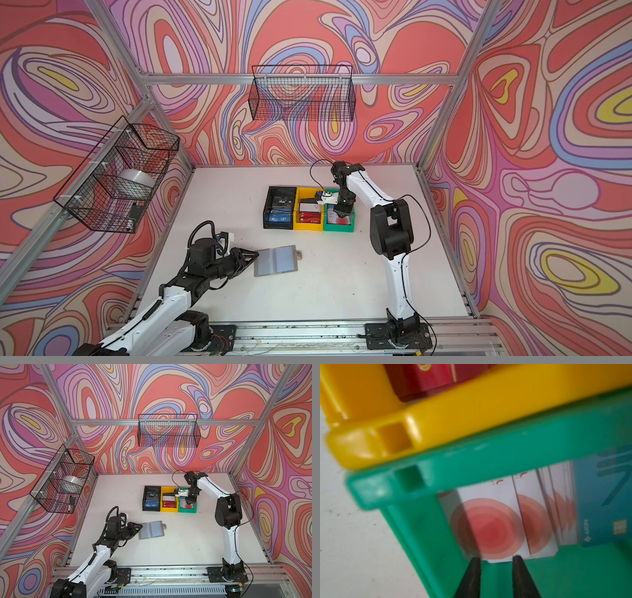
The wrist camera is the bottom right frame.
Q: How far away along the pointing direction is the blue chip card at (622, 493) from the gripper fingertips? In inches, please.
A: 1.1 in.
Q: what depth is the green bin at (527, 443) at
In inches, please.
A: 1.7 in.
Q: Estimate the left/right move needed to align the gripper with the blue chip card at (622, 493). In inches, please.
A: 3.1 in to the right.
